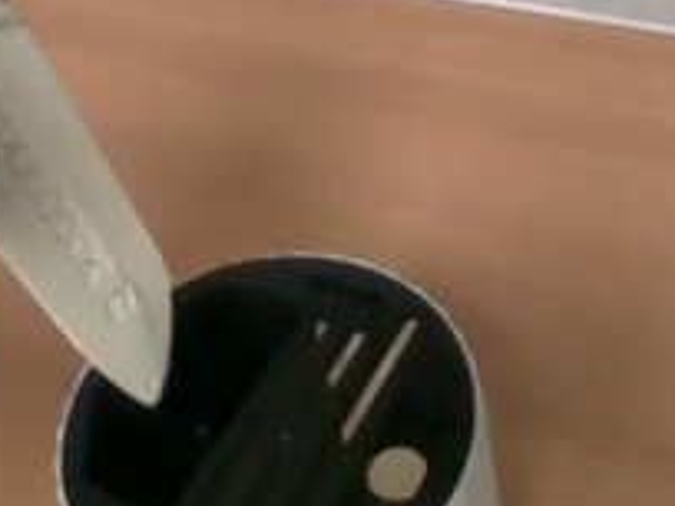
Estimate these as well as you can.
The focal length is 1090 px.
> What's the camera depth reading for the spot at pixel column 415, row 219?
Somewhere near 28.8in.
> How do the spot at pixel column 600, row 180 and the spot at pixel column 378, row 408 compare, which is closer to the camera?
Going with the spot at pixel column 378, row 408.
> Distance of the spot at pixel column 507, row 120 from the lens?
31.0in.
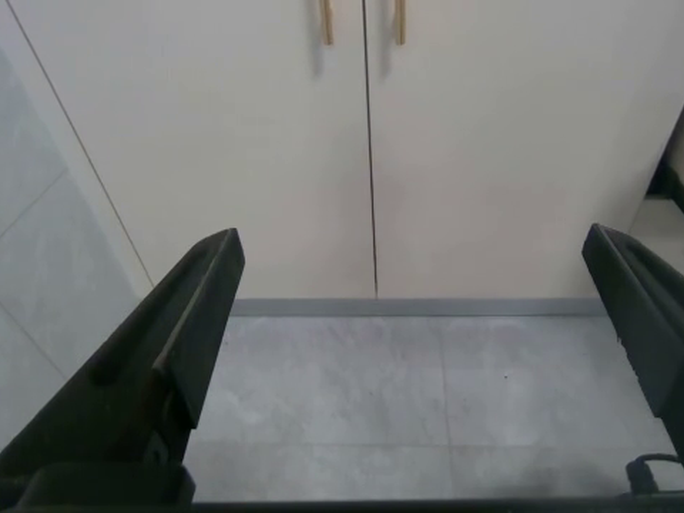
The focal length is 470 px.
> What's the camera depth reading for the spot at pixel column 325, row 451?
Somewhere near 30.4in.
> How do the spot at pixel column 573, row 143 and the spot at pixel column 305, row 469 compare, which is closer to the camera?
Going with the spot at pixel column 573, row 143.
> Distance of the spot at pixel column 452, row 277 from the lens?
31.9in.
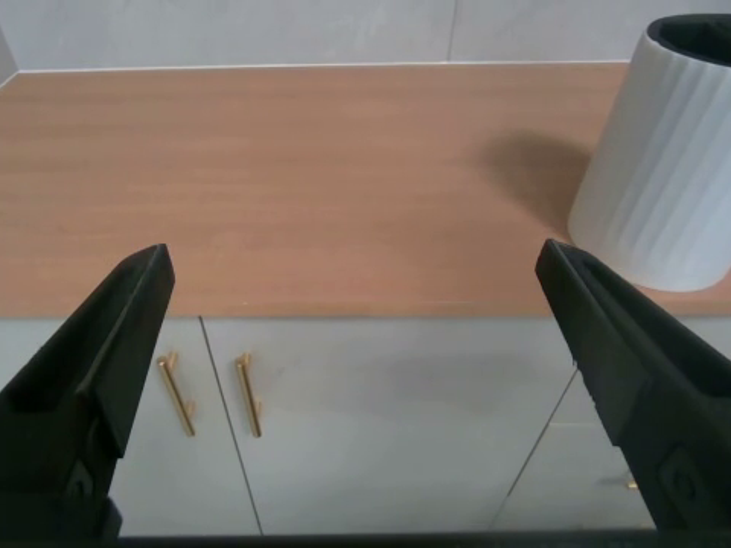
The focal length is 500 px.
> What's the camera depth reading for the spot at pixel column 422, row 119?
Somewhere near 29.5in.
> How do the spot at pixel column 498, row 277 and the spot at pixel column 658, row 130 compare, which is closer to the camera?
Going with the spot at pixel column 658, row 130.
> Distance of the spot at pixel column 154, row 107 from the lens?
30.1in.
